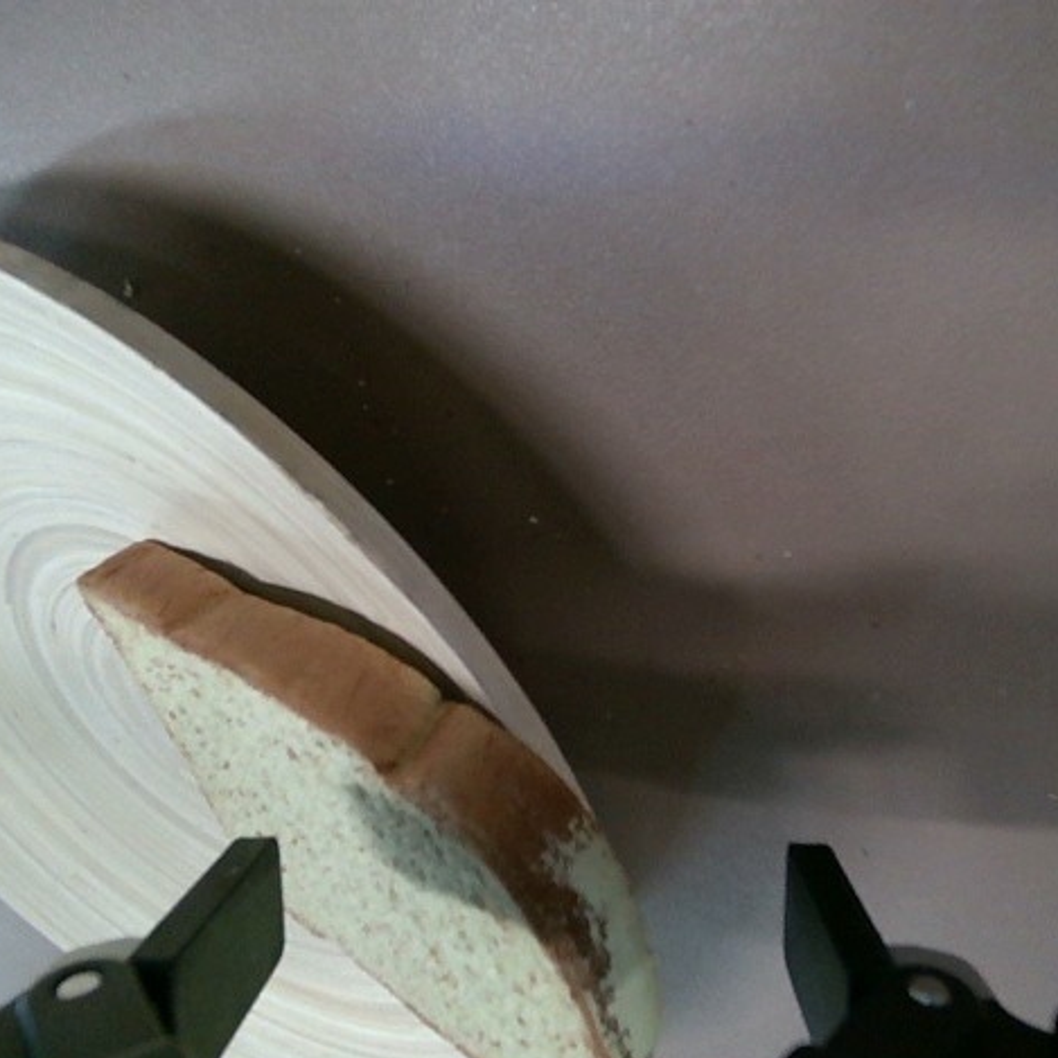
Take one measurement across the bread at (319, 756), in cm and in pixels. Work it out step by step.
Physical size ≈ 14.7 cm
Edge pixels: (89, 571), (657, 1030)
Size in the image = sqrt((657 - 89)^2 + (1030 - 571)^2) = 730 px
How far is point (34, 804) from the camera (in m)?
0.295
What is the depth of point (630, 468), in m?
0.155
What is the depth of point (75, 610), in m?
0.232
